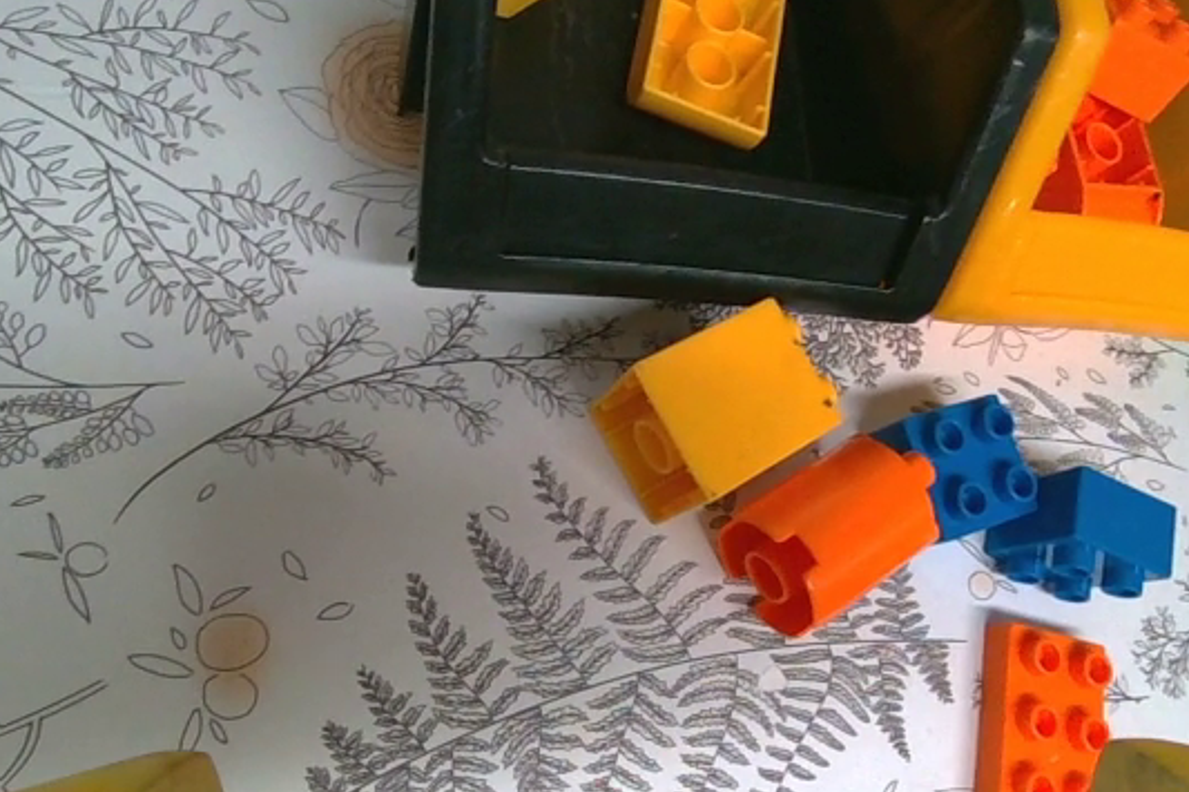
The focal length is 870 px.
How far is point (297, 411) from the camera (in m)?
0.18
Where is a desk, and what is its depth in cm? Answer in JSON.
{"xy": [186, 378], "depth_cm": 17.4}
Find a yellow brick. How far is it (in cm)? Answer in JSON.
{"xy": [732, 400], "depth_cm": 18.0}
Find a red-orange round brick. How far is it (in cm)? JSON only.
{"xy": [833, 534], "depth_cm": 18.3}
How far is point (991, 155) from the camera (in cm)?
18.2
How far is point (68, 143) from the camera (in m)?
0.18
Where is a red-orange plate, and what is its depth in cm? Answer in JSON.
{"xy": [1038, 757], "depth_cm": 21.3}
